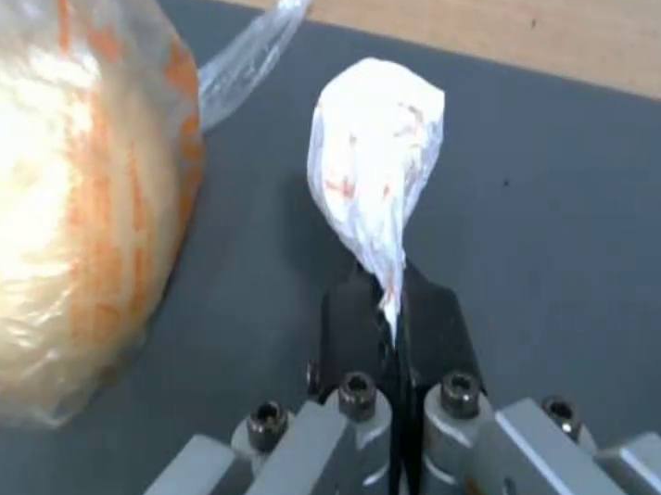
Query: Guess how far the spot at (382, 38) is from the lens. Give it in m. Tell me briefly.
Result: 0.201 meters, roughly.
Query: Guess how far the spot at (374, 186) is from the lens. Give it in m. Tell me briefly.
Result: 0.118 meters, roughly.
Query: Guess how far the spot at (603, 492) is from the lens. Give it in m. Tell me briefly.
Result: 0.065 meters, roughly.
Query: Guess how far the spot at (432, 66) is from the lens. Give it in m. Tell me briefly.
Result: 0.192 meters, roughly.
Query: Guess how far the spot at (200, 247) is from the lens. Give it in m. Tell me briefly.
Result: 0.151 meters, roughly.
